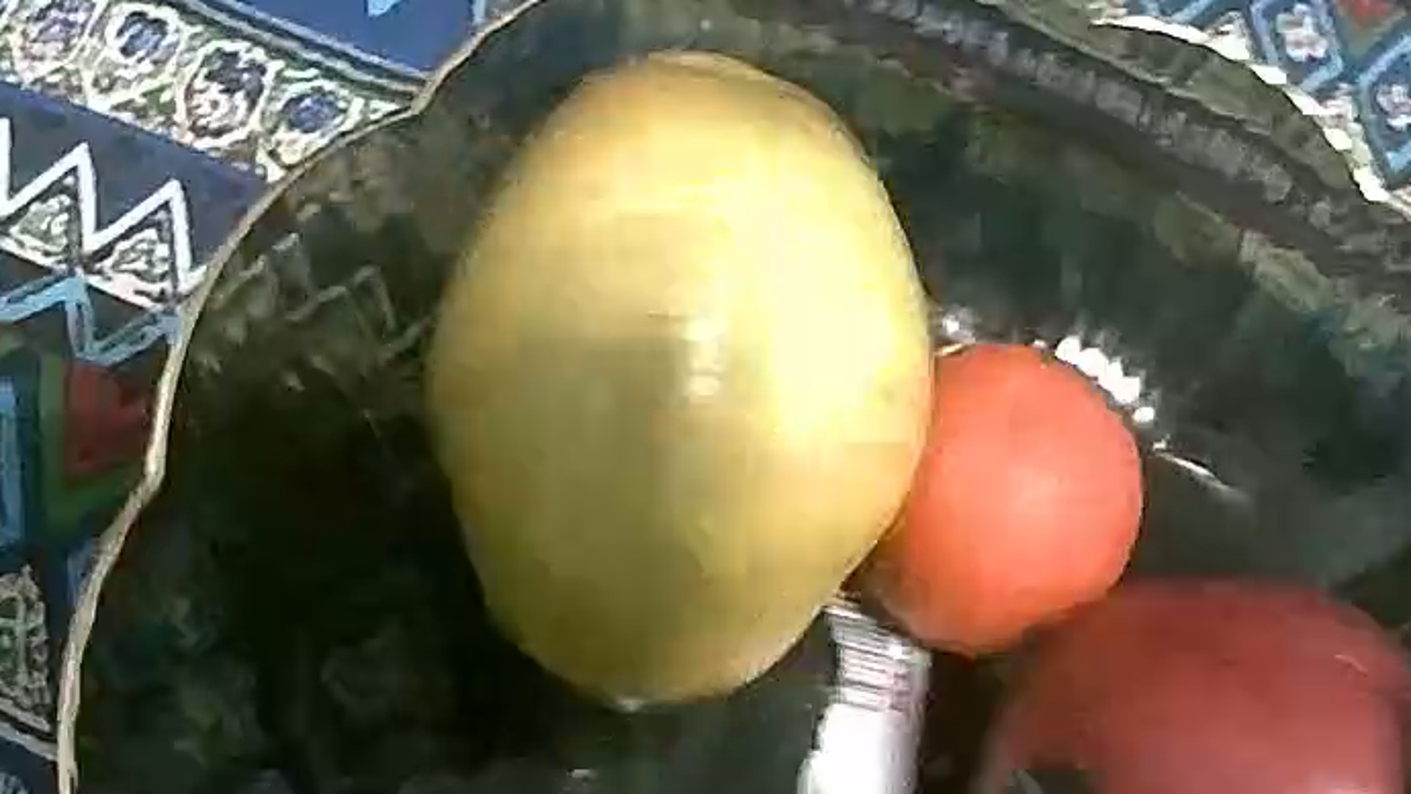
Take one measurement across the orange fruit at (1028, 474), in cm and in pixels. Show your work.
Real size ≈ 4.6 cm
Opposite edges: (967, 655), (1066, 366)
Size in the image = √((1066 − 967)² + (655 − 366)²) = 305 px
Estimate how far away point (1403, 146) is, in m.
0.261
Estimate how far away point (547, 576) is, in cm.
15.8
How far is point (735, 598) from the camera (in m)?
0.153
